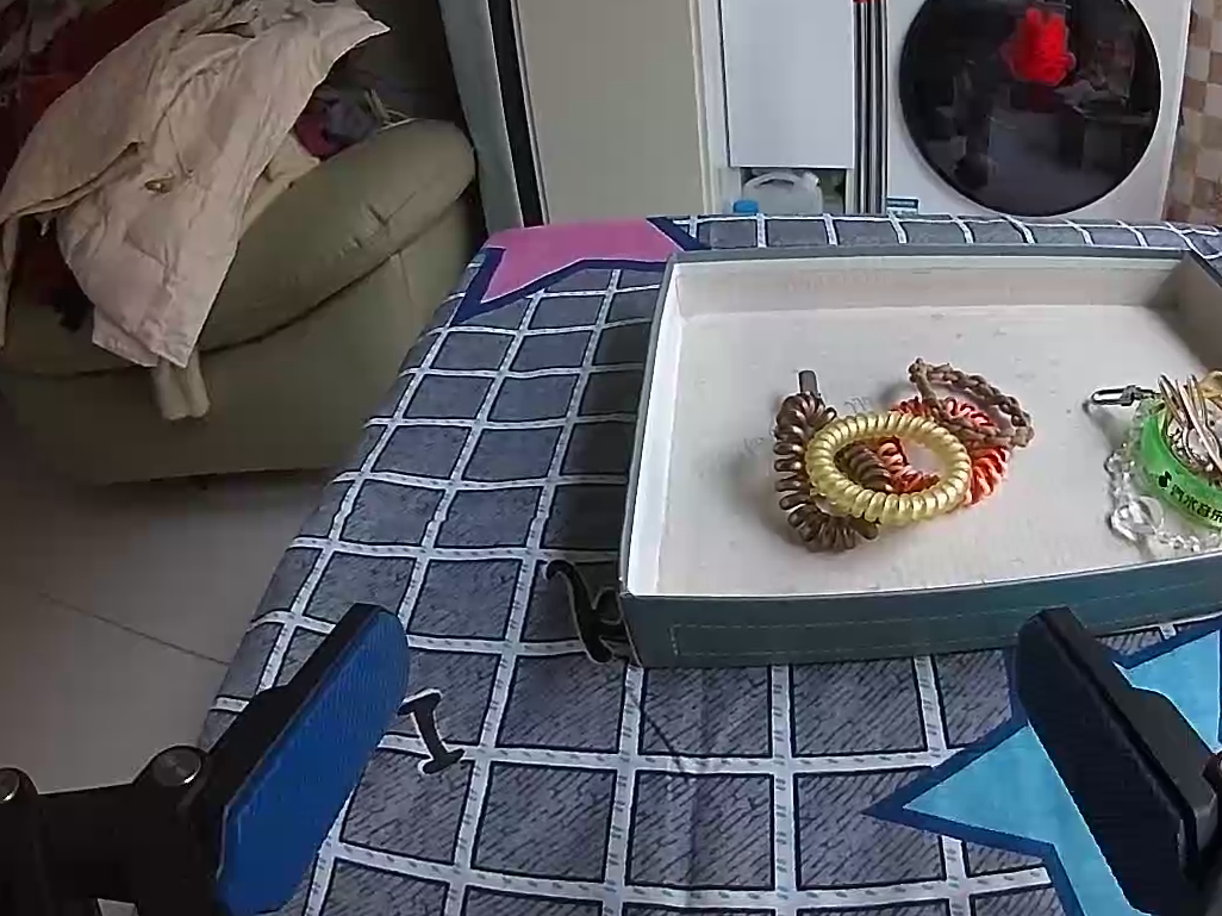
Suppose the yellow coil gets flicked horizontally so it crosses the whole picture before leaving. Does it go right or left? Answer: left
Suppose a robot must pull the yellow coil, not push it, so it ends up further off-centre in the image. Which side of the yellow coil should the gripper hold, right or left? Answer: right
